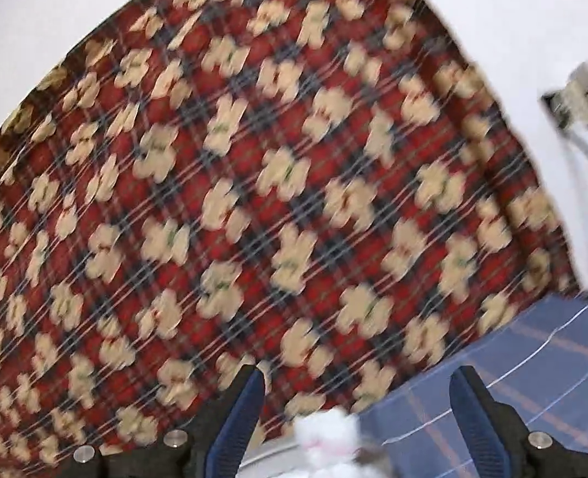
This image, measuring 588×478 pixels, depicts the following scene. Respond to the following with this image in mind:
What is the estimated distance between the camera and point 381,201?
1.421 feet

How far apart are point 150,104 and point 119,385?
0.41 meters

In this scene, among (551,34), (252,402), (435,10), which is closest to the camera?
(252,402)

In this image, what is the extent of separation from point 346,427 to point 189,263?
0.971 feet

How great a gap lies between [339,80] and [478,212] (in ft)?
0.90

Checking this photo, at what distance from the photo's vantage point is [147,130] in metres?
0.43

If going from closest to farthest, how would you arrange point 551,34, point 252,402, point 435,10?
point 252,402
point 435,10
point 551,34

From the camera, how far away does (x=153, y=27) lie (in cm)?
48.0

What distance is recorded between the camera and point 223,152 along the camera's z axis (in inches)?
17.84

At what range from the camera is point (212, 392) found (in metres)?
0.43

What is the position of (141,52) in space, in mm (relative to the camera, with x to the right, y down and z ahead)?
(-277, -328, 483)

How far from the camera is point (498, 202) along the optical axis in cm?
42.8

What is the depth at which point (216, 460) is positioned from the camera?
0.07 meters

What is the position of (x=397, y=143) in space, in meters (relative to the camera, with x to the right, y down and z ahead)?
(0.140, -0.137, 0.447)

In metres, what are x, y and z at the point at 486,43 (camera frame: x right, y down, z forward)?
(0.323, -0.373, 0.467)

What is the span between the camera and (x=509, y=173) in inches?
15.82

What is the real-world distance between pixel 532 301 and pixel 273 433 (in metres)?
0.44

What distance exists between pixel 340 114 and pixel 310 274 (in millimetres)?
223

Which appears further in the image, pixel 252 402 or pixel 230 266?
pixel 230 266

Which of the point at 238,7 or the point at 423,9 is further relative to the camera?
the point at 238,7

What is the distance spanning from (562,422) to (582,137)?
0.53m

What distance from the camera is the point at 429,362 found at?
1.393 feet
